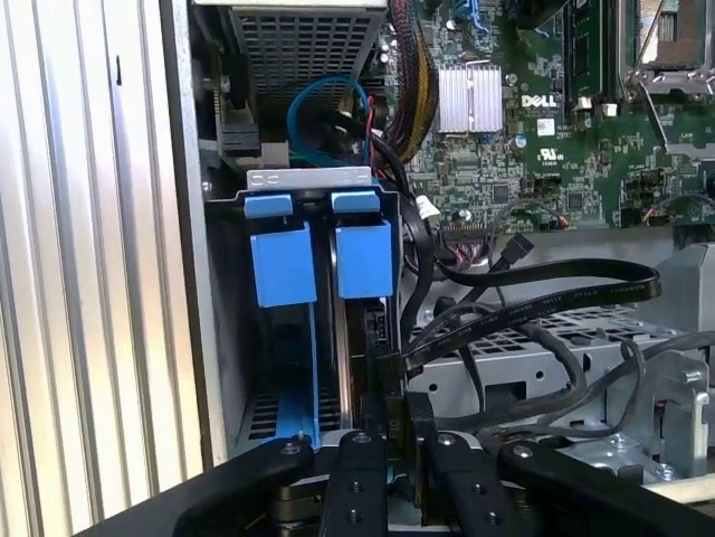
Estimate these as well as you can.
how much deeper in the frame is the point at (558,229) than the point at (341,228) 15.7 cm.
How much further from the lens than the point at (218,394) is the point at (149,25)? 13.8 cm.
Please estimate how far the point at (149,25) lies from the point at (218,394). 26.1 cm.
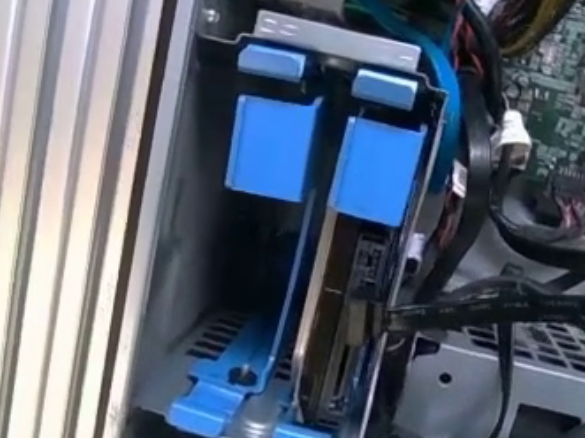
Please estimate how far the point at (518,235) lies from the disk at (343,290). 13.9 cm.
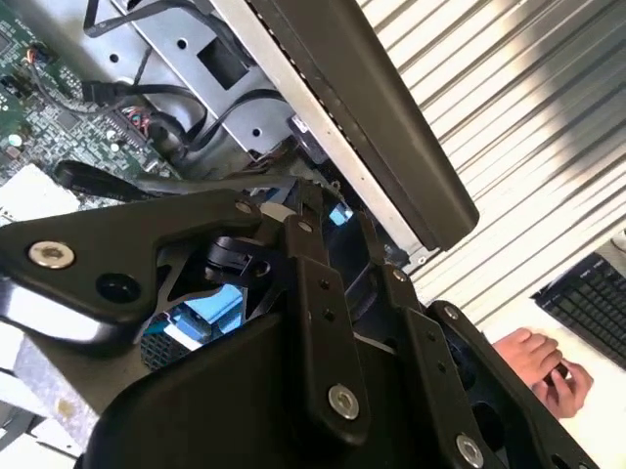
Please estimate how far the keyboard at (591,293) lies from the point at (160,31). 66.0 cm.
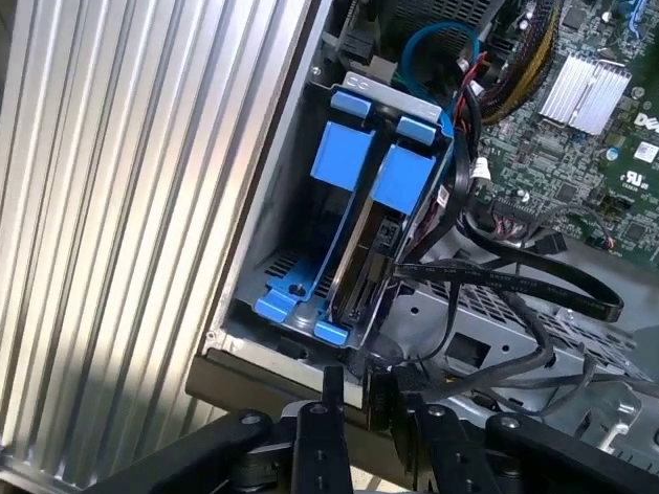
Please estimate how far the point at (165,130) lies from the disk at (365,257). 24.4 cm.
